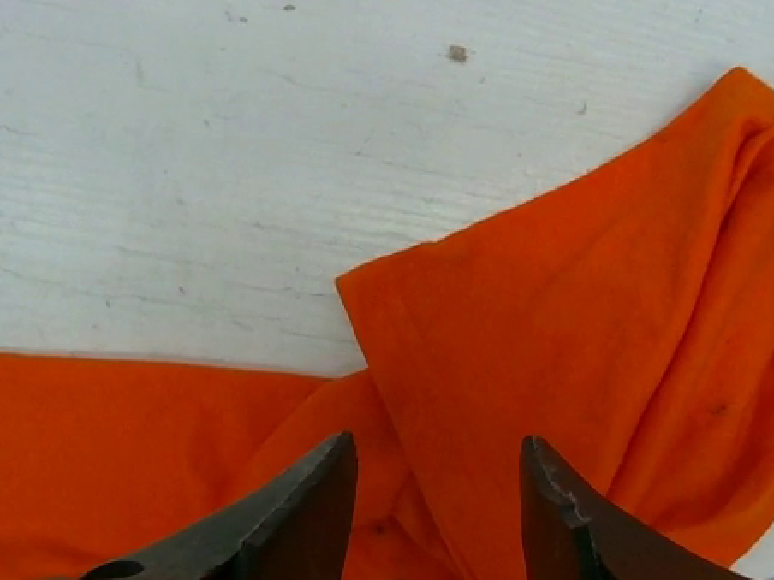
(1) How far is the orange cloth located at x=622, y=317 laterally from where the fingertips are?
Solution: 5.3 cm to the right
(2) Along the approach direction, how far must the gripper still advance to reach the orange cloth?
Solution: 5.8 cm
